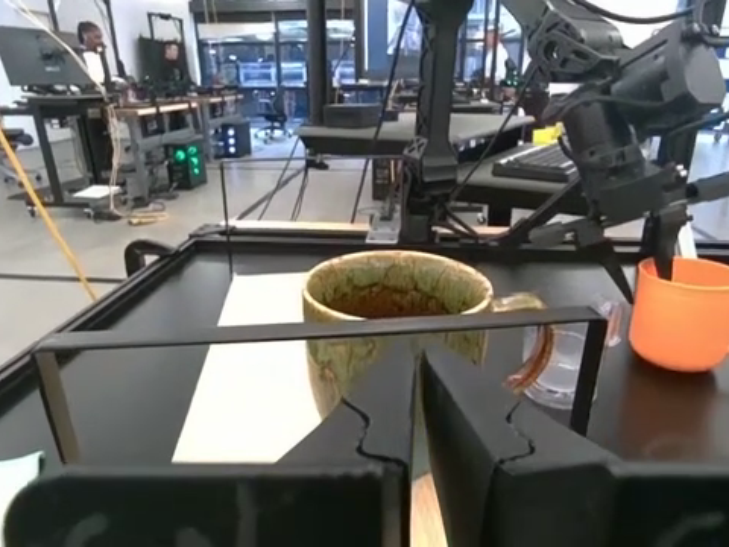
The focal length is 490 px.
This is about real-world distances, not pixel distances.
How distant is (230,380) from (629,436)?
1.054ft

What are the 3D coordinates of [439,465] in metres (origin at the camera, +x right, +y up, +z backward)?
(0.014, -0.035, -0.088)

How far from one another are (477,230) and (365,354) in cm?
68.8

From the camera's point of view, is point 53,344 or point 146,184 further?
point 146,184

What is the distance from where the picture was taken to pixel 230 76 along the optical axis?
5244 millimetres

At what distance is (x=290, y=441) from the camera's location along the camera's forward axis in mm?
321

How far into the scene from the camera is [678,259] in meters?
0.50

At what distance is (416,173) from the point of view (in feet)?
2.42

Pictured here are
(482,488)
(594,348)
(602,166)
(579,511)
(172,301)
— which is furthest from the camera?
(172,301)

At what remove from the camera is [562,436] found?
0.210 ft

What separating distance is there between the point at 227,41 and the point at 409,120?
184.29 inches

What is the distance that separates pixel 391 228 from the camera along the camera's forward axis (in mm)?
843

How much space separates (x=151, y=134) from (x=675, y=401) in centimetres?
533.8

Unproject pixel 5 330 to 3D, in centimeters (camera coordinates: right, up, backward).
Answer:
(-177.6, -28.2, -242.8)

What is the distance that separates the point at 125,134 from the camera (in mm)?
4607

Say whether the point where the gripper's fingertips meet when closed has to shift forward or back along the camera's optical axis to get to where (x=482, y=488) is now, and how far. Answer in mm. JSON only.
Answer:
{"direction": "back", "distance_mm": 43}

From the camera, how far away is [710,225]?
3241mm

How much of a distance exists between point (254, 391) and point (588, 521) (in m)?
0.36

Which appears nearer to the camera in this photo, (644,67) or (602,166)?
(644,67)

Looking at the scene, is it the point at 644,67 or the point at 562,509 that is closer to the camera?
the point at 562,509

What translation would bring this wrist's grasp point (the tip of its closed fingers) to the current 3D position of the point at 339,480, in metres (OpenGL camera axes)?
(-0.013, 0.005, 0.075)

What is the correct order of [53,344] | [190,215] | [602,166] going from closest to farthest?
[53,344]
[602,166]
[190,215]

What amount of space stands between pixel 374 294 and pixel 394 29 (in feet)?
3.43

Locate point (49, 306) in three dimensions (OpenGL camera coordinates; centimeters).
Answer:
(-171.2, -17.8, -267.1)

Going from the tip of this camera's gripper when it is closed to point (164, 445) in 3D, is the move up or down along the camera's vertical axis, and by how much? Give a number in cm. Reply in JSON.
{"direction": "down", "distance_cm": 11.4}

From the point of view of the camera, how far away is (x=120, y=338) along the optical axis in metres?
0.17

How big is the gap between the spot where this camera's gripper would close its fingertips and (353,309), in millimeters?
200
